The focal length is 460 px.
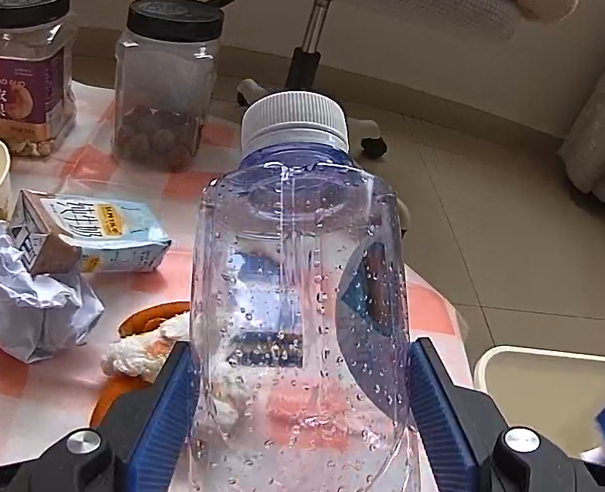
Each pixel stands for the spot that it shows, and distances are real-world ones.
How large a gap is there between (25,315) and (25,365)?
0.04m

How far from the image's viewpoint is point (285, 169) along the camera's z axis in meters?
0.12

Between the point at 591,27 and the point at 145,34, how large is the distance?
145.0 cm

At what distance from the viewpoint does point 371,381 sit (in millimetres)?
107

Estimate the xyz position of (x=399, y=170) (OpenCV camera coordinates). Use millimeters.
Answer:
(241, -187, 1127)

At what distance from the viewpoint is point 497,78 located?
132.6 centimetres

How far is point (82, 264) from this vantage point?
0.932 feet

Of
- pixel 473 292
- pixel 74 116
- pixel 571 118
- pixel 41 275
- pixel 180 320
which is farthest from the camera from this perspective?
pixel 571 118

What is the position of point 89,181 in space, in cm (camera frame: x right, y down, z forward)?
(-20.6, -6.1, 41.3)

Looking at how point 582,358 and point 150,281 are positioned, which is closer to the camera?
point 150,281

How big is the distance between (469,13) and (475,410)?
56.2 centimetres

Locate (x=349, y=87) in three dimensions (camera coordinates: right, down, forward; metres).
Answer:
(0.141, -0.477, 1.342)

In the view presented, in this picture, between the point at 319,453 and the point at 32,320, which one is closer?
the point at 319,453

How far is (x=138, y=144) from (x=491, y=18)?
467 mm

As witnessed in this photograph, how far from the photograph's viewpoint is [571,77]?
51.41 inches

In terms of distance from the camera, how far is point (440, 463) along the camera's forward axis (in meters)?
0.09

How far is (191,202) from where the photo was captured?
0.43m

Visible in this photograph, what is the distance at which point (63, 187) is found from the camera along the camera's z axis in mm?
395

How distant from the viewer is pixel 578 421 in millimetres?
447

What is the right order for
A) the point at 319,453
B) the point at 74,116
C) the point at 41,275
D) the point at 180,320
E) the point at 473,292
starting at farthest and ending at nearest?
the point at 473,292, the point at 74,116, the point at 180,320, the point at 41,275, the point at 319,453

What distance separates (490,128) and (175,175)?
1270 millimetres

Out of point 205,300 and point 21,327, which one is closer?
point 205,300

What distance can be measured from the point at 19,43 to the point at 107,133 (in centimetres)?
15.9
